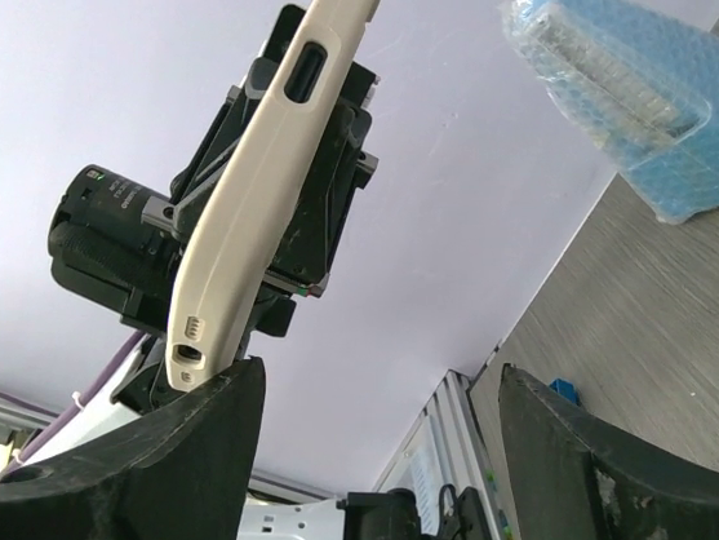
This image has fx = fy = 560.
The range from the camera to the blue bubble-wrap pack is 38cm.
